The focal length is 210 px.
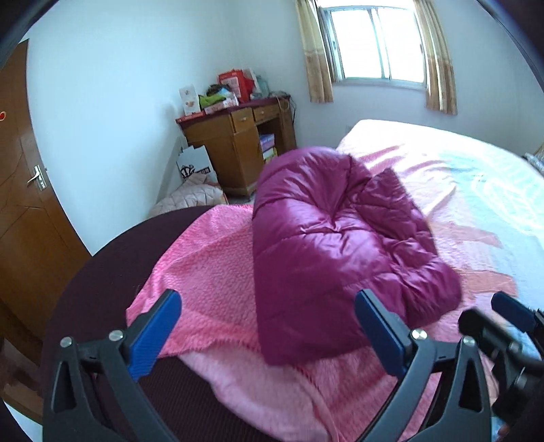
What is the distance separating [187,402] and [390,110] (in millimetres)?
2372

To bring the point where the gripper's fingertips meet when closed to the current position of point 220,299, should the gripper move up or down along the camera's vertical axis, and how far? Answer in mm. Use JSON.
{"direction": "down", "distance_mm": 55}

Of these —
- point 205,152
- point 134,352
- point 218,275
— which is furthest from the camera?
point 205,152

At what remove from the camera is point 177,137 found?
1.505m

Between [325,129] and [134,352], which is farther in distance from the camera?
[325,129]

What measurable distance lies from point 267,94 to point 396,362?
2.485 m

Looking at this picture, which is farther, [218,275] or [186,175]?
[186,175]

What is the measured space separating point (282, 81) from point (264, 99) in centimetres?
60.3

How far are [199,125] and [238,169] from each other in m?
0.502

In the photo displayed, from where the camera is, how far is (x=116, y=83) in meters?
0.879

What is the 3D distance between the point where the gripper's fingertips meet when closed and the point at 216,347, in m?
0.137

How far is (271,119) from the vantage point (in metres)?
1.893

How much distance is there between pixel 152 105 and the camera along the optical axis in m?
1.209

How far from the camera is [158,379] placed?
0.179 m

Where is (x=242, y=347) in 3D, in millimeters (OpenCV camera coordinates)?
(-25, 127, 202)

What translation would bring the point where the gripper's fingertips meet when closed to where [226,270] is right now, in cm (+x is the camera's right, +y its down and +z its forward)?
(-5.7, 2.2, 16.8)

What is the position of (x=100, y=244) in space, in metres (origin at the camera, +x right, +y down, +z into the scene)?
(-1.119, 0.089, 1.074)

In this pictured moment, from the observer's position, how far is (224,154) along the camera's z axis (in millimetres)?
1477

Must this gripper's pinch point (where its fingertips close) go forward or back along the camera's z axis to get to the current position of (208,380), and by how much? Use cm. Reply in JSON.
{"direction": "forward", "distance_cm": 4.5}

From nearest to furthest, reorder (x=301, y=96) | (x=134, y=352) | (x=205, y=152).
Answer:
(x=134, y=352)
(x=205, y=152)
(x=301, y=96)

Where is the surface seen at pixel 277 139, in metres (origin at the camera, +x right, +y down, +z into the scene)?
(0.128, -0.963, 2.022)

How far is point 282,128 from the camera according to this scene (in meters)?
1.935

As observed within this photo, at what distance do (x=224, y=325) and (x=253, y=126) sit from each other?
1.586 metres

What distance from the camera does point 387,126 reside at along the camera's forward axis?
991 millimetres

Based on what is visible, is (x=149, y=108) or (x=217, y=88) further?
(x=217, y=88)

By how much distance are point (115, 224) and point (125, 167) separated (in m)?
0.407

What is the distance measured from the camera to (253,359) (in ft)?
0.621
